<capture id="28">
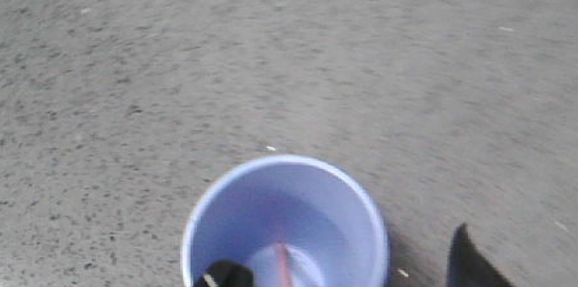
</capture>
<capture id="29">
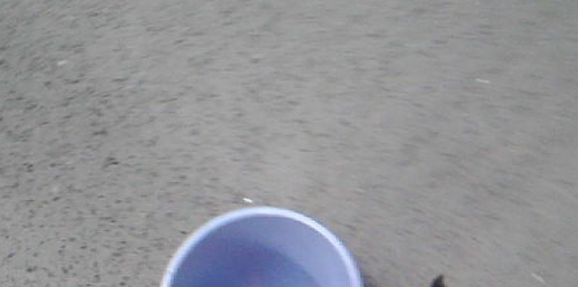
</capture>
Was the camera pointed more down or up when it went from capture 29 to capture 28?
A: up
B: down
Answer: B
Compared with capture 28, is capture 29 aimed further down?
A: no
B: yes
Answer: A
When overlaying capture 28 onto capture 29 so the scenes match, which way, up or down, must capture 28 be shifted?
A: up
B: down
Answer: B
